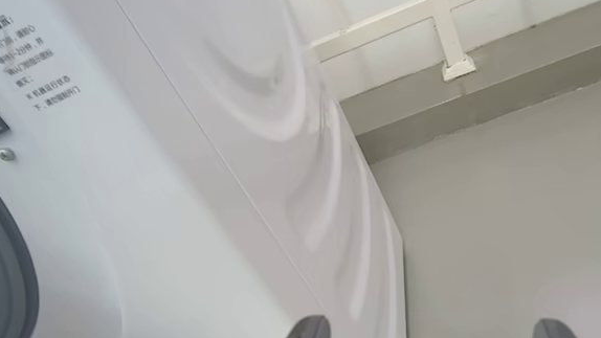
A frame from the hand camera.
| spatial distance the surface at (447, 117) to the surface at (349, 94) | 23.3 centimeters |
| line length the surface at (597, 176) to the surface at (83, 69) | 63.6 centimeters |
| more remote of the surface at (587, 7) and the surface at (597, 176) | the surface at (587, 7) |
